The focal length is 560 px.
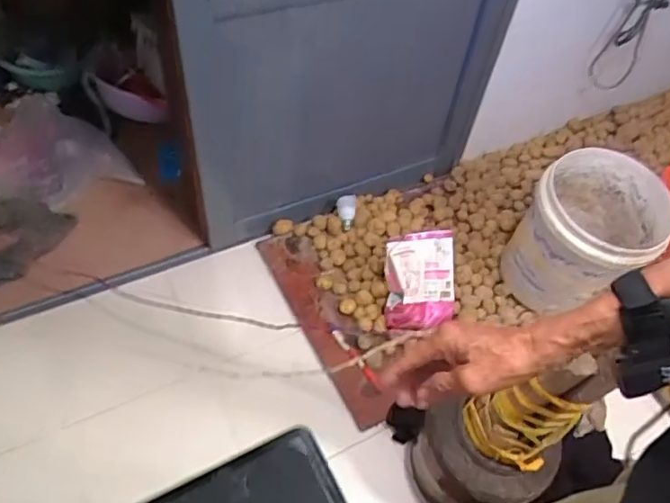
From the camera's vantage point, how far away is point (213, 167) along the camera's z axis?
5.036 ft

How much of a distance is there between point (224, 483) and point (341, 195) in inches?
51.63

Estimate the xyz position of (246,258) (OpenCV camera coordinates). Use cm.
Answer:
(-24.1, 2.0, 154.9)

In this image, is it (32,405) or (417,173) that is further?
(417,173)

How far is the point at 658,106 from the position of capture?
185.1 centimetres

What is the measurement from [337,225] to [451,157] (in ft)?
1.394

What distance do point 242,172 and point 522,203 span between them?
83.2 centimetres

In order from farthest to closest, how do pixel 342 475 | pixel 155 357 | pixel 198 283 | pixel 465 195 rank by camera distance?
pixel 465 195, pixel 198 283, pixel 155 357, pixel 342 475

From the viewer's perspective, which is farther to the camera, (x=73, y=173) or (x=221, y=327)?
(x=73, y=173)

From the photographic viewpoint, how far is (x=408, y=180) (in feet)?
5.694

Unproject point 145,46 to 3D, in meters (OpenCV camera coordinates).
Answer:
(-0.603, -0.652, 1.807)

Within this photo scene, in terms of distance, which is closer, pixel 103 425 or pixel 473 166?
pixel 103 425

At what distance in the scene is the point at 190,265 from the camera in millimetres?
1506

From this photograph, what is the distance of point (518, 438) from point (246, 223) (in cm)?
98.0

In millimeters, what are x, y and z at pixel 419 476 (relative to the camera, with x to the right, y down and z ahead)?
(182, 484, 1208)

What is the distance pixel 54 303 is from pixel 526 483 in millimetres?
1121

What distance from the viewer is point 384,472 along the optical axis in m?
1.208

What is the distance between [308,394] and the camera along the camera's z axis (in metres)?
1.272

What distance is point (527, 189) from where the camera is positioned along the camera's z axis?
170.0 cm

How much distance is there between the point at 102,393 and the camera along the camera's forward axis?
131.5cm

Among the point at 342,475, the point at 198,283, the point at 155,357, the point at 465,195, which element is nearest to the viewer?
the point at 342,475

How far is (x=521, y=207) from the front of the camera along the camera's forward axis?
1668mm

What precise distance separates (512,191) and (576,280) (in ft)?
1.671
